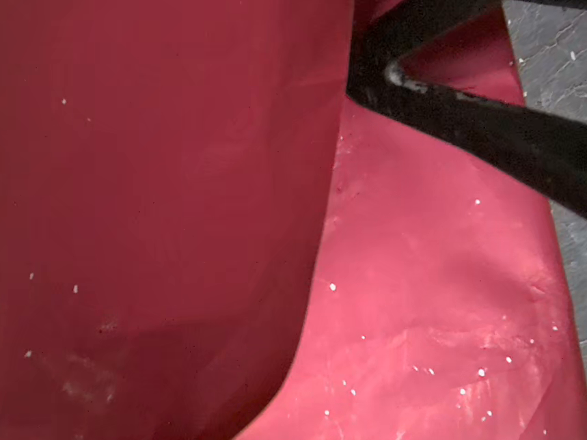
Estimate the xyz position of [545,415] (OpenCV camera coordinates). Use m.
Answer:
(0.074, 0.056, 0.164)

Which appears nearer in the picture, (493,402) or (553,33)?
(493,402)

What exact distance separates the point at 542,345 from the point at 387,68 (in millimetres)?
94

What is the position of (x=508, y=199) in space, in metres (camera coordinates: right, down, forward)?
(0.059, -0.006, 0.150)

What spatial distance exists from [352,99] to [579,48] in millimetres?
150

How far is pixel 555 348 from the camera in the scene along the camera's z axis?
0.162 metres

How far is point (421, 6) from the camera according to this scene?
0.107 meters

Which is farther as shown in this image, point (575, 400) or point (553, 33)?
point (553, 33)

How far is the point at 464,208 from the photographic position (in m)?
0.148

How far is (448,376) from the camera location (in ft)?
0.504

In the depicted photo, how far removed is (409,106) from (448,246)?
0.147 feet

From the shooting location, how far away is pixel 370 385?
0.149 m

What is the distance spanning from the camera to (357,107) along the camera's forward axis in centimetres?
13.6

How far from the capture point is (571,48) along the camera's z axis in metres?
0.233

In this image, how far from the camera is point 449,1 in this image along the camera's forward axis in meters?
0.101

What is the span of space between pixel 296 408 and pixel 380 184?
0.067 metres

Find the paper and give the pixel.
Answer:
[130,108]

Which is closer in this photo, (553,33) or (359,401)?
(359,401)
